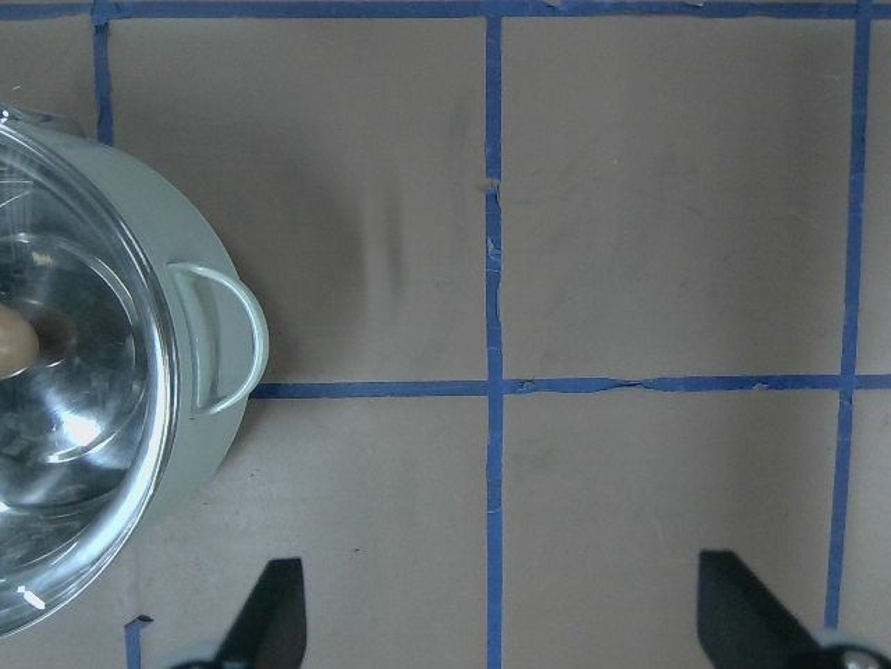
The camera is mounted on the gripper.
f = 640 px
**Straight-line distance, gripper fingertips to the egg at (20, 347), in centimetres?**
30 cm

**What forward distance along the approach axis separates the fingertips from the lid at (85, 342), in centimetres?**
22 cm

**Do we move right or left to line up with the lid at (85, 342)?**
Left

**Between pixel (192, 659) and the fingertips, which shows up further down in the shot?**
Pixel (192, 659)

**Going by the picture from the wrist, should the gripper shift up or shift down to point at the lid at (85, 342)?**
Up

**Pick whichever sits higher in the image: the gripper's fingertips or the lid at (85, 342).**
The lid at (85, 342)

